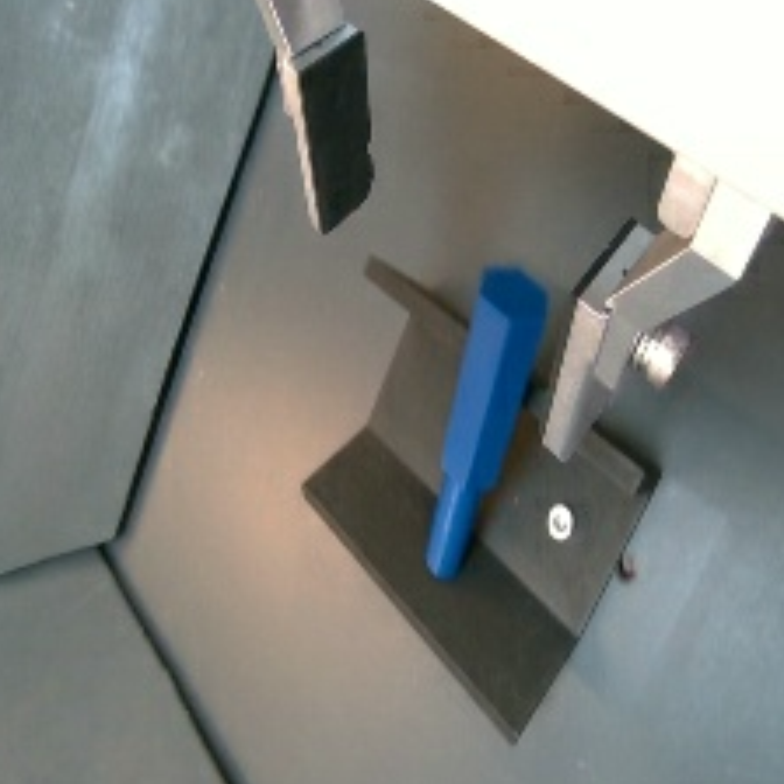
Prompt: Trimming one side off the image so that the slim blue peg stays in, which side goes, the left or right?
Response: Left.

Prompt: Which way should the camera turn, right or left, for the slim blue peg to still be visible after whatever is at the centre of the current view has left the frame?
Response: Right.

